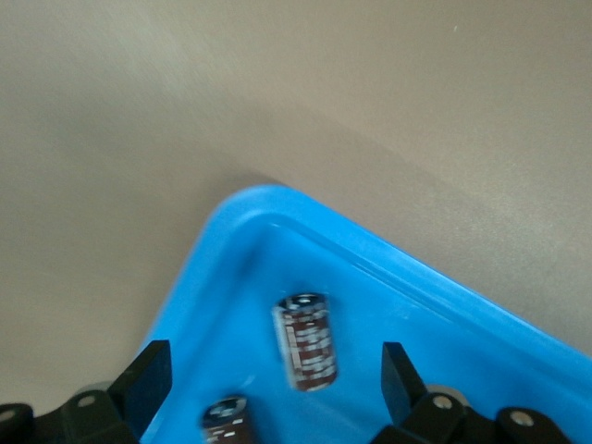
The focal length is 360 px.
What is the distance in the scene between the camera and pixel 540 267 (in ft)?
0.655

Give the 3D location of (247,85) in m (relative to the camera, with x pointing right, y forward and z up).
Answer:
(-0.029, 0.199, 0.078)

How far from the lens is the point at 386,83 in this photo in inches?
7.61

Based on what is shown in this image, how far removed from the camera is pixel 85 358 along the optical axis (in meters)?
0.233

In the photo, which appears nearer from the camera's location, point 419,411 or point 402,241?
point 419,411

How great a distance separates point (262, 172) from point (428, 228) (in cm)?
10.0

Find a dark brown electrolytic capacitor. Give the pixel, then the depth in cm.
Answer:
(305, 340), 18.5 cm

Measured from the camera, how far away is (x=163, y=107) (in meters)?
0.205

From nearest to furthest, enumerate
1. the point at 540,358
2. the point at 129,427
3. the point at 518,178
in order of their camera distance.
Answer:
1. the point at 129,427
2. the point at 540,358
3. the point at 518,178

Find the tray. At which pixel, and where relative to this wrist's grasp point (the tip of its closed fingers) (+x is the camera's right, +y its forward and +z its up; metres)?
(240, 250), offset (-0.022, 0.034, 0.049)

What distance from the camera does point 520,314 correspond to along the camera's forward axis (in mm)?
204

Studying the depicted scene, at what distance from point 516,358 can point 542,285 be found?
45 millimetres

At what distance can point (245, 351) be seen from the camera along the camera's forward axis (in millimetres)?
218

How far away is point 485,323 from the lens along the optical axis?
0.174m

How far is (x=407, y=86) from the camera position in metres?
0.192

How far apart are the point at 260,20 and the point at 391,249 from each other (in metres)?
0.141

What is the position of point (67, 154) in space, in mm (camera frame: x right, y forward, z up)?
(-139, 214, 43)

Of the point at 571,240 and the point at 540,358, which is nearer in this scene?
the point at 540,358

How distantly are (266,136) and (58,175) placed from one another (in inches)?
5.12
